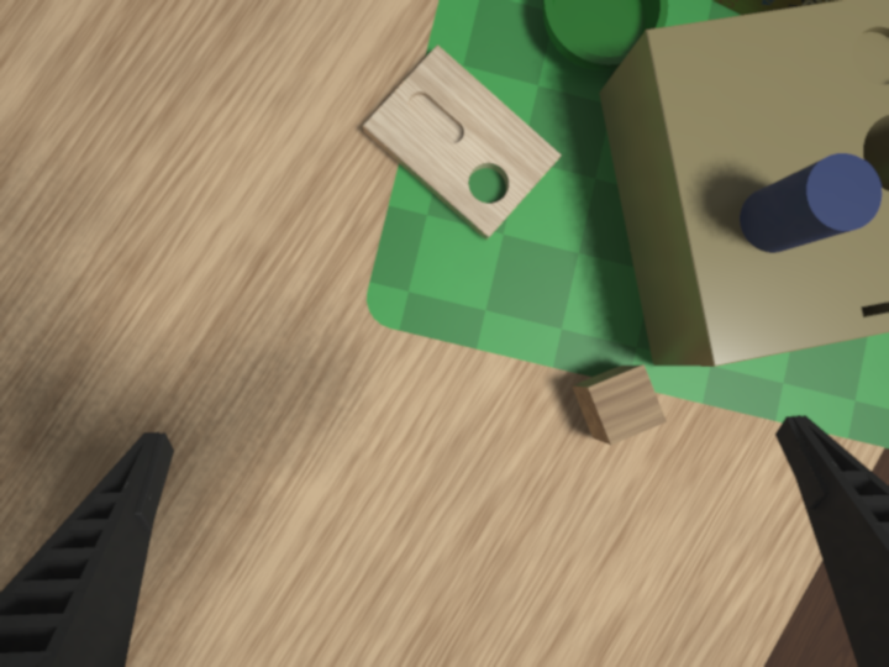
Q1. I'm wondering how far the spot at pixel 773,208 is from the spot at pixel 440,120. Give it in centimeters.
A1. 17.2 cm

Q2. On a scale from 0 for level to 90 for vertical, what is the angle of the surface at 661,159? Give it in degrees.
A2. 90°

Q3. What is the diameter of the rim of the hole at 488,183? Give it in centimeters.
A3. 2.2 cm

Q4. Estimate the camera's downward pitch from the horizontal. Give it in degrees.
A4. 85°

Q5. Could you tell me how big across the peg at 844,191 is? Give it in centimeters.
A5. 3.0 cm

